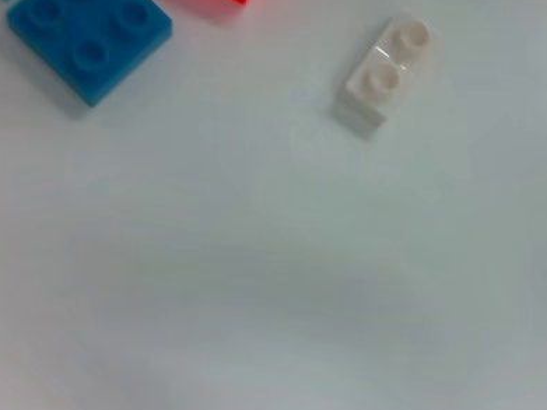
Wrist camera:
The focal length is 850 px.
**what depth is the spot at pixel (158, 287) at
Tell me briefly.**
From where the picture was taken, the spot at pixel (158, 287) is about 230 millimetres away.

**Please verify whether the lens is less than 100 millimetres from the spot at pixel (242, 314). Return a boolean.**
false

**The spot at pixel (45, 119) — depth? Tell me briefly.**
Along the camera's viewing axis, the spot at pixel (45, 119) is 234 millimetres out.

